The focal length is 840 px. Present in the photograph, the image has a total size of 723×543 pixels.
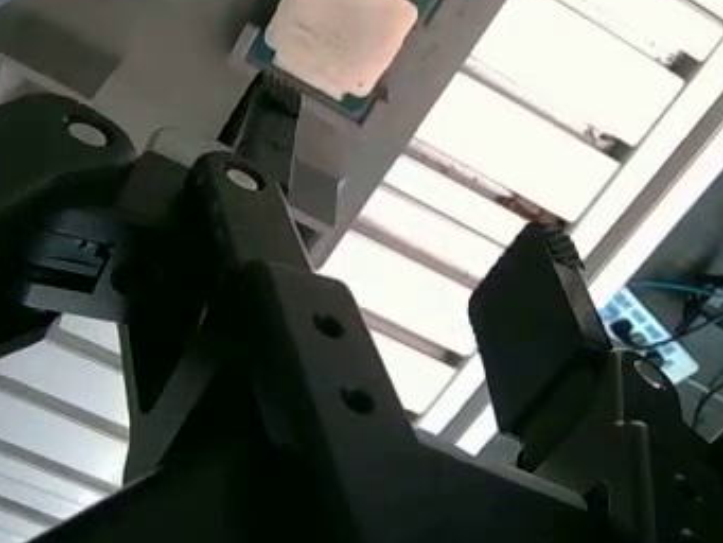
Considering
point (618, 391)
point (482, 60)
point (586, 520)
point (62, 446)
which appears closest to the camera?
point (586, 520)

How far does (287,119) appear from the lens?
14.1 cm

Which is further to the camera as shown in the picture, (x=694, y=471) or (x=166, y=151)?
(x=166, y=151)

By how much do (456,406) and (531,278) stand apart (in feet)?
0.849

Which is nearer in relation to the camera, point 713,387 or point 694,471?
point 694,471

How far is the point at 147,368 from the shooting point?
11.0 centimetres

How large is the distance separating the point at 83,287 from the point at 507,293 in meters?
0.077

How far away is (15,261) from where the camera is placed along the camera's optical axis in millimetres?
100

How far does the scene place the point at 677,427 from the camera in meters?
0.114

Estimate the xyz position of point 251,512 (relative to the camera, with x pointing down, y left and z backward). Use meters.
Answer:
(0.021, 0.010, -0.076)

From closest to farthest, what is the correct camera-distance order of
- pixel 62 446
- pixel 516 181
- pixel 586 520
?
pixel 586 520, pixel 516 181, pixel 62 446

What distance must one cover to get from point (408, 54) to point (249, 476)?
0.801 feet

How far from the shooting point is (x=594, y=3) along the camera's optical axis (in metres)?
0.301

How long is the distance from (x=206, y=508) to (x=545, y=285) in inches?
3.37

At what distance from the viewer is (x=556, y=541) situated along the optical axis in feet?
0.288

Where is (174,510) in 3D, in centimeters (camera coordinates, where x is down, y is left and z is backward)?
(2.0, 1.6, -7.2)

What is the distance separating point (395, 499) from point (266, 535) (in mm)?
12

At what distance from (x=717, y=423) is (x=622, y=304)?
0.316 meters

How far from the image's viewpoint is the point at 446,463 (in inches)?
3.49

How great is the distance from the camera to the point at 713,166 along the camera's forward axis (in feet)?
1.085

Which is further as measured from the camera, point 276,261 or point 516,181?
point 516,181

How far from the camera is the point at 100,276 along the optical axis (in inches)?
4.21

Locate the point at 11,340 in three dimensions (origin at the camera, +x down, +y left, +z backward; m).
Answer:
(0.008, 0.043, -0.102)
